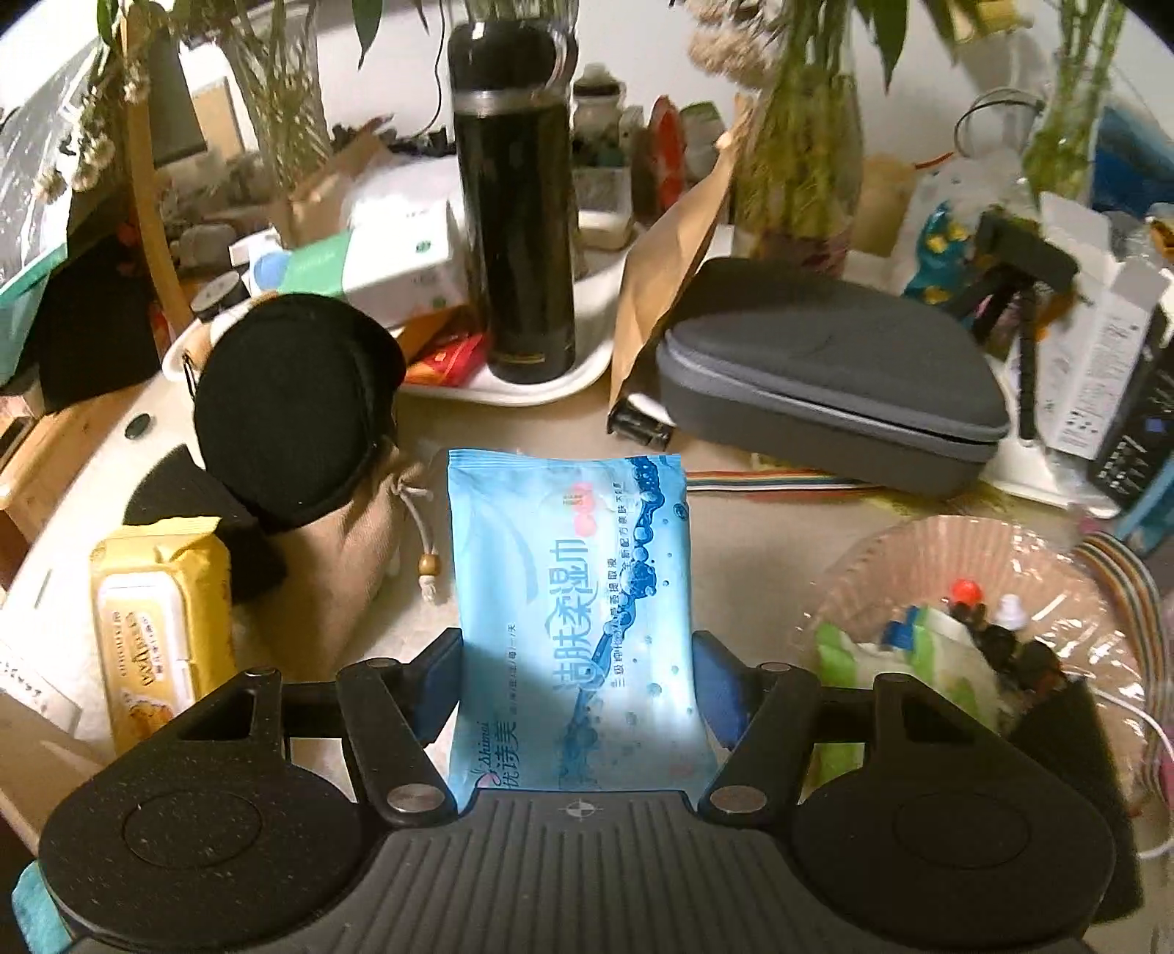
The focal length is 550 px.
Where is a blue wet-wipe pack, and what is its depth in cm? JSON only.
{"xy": [577, 588], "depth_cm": 13.6}
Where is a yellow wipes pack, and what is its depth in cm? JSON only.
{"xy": [166, 624], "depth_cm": 18.6}
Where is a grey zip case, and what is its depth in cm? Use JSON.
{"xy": [830, 367], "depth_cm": 25.8}
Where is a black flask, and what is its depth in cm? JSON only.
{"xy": [518, 198], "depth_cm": 27.2}
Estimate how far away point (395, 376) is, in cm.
30.6
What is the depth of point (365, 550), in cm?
26.3
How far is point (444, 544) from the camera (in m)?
0.30
